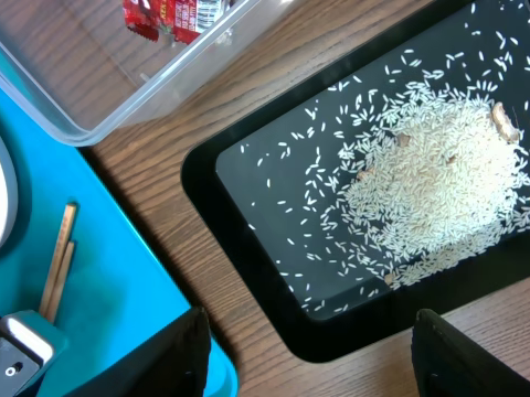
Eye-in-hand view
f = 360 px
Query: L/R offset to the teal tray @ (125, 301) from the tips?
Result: Roughly 168 mm to the left.
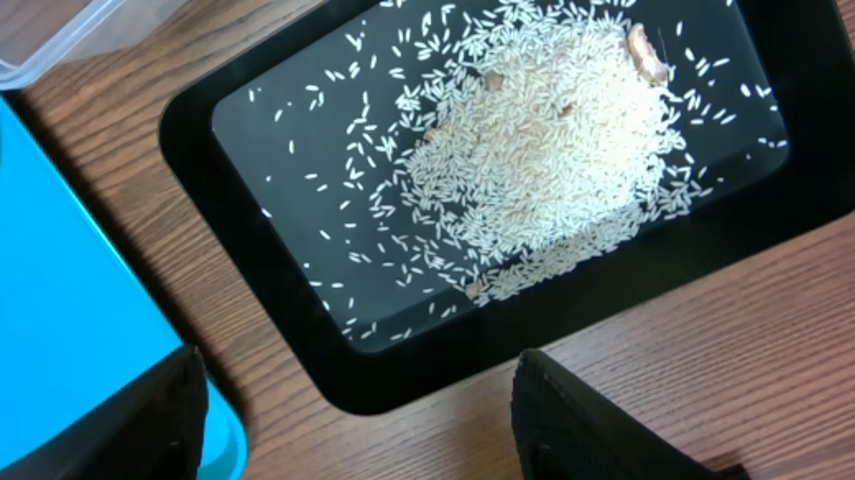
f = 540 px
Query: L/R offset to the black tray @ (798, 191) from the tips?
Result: Roughly 212 mm to the right.
